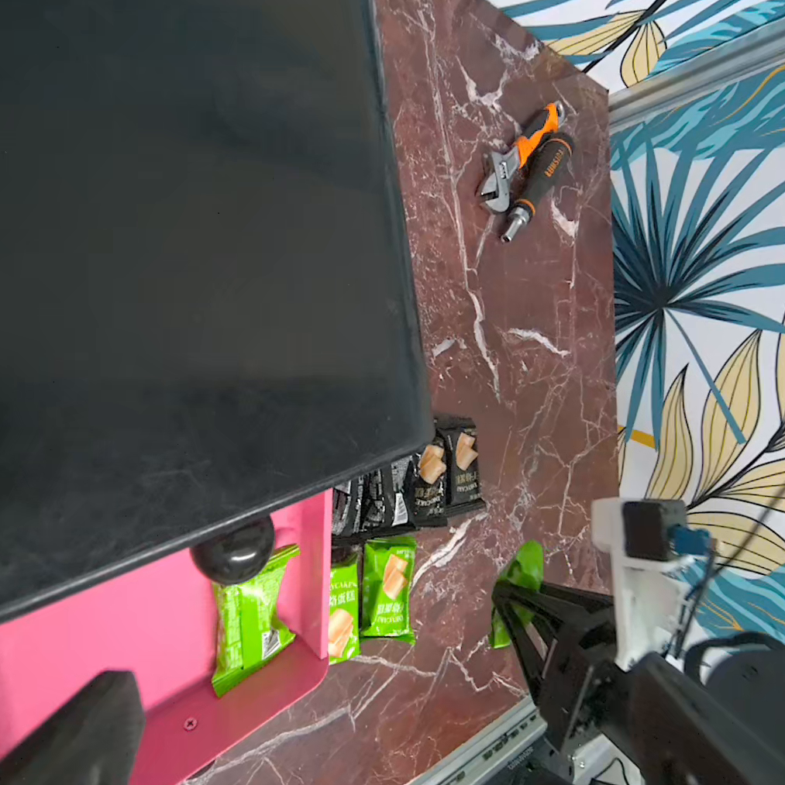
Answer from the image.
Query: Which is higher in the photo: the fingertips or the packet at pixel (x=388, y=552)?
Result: In the photo, the packet at pixel (x=388, y=552) appears higher than the fingertips.
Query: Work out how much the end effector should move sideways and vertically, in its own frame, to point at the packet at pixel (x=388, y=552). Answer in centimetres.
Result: Shift 0.5 cm right and 21.2 cm down.
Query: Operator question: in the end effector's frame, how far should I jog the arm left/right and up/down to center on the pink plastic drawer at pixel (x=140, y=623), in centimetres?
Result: Go 13.5 cm left and 15.0 cm down.
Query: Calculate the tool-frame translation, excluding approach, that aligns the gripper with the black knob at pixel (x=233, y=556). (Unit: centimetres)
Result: It's 5.3 cm left and 4.4 cm down.
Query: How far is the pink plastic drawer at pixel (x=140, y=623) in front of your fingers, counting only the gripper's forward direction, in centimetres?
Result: About 14.3 cm, forward only.
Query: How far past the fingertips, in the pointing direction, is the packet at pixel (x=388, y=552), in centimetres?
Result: That'd be 26.2 cm.
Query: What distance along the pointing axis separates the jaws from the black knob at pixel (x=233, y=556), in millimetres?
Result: 79 mm more.
